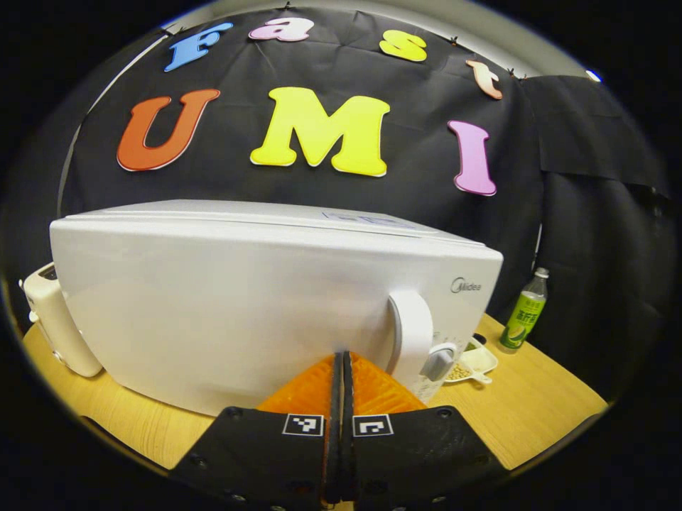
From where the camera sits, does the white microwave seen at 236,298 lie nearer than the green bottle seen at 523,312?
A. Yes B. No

A.

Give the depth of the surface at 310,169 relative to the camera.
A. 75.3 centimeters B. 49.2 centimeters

B.

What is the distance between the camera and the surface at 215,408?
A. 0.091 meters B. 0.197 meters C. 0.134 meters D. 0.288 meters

C.

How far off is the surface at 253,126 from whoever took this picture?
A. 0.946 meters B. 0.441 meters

B.

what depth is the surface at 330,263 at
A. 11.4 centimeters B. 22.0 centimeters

A.

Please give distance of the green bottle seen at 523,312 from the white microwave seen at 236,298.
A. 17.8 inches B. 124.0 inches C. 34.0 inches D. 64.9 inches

A.

